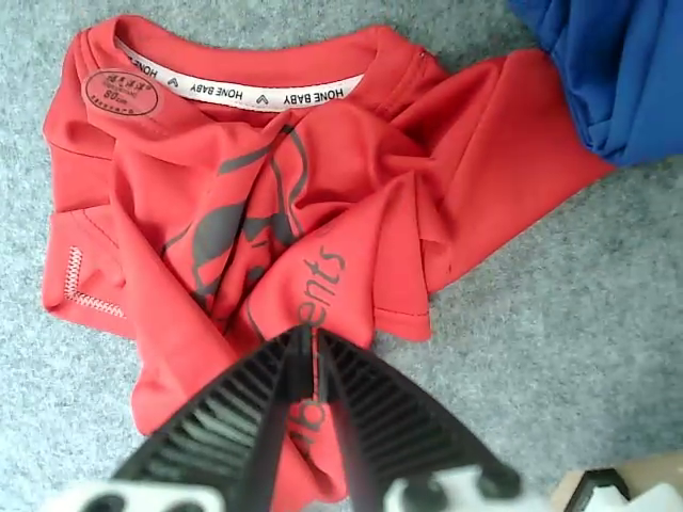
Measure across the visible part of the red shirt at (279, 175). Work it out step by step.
Actual size: about 24.6 cm
Edge pixels: (48, 253), (559, 81)
Apparent size = sqrt((559 - 48)^2 + (253 - 81)^2) = 539 px
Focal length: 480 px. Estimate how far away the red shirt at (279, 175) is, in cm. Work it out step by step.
Depth = focal length * actual size / apparent size = 480 * 24.6 / 539 = 21.9 cm
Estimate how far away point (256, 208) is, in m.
0.204
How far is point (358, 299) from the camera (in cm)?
19.4
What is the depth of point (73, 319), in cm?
25.6
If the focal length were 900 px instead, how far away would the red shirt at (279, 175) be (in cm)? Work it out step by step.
Depth = focal length * actual size / apparent size = 900 * 24.6 / 539 = 41.1 cm
